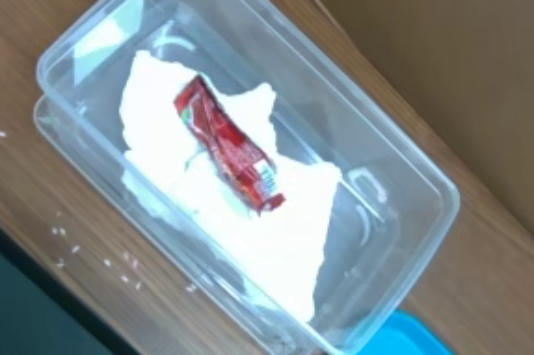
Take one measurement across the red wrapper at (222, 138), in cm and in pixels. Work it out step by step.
Real span ≈ 13.4 cm
Endpoints: (182, 90), (277, 205)
Apparent span = sqrt((277 - 182)^2 + (205 - 90)^2) = 149 px
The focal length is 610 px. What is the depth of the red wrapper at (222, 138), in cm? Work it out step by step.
Depth = focal length * real span / apparent span = 610 * 13.4 / 149 = 54.9 cm
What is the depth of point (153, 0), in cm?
50.3
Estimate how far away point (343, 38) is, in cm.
63.7
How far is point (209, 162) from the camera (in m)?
0.537
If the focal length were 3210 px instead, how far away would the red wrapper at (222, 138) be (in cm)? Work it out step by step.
Depth = focal length * real span / apparent span = 3210 * 13.4 / 149 = 288.7 cm
